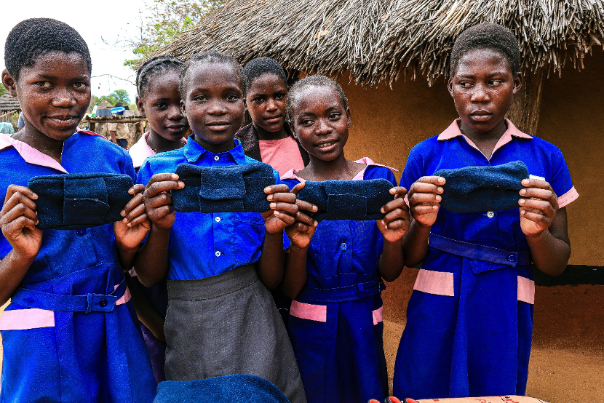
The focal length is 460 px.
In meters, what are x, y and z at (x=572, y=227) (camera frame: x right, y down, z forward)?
(2.56, 0.24, 4.46)

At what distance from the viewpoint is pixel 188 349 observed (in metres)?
1.67

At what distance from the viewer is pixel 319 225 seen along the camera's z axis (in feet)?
6.44

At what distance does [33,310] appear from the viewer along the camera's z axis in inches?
56.2

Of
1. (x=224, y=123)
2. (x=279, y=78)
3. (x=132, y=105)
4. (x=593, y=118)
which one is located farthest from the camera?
(x=132, y=105)

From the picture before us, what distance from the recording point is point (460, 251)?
1.84 m

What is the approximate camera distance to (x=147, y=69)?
8.37 feet

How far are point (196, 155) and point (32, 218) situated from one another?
0.65 m

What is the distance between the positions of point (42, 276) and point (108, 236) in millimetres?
245

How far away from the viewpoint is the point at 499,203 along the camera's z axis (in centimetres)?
160

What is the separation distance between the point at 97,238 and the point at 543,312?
419cm

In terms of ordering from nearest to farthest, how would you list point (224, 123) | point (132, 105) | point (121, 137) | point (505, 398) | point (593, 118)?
point (505, 398)
point (224, 123)
point (593, 118)
point (121, 137)
point (132, 105)

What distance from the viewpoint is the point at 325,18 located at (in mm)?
3881

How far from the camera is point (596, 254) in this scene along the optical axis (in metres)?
4.50

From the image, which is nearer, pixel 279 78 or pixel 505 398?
pixel 505 398

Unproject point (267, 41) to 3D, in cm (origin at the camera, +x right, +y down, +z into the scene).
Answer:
(-31, -143, 411)

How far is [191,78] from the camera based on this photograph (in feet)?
6.05

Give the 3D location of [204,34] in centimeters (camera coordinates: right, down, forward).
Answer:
(-107, -183, 502)

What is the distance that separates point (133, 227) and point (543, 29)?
265 cm

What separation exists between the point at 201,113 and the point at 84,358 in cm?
96

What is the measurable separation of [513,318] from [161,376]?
167cm

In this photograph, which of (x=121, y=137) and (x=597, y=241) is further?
(x=121, y=137)

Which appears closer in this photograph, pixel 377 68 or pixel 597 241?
pixel 377 68
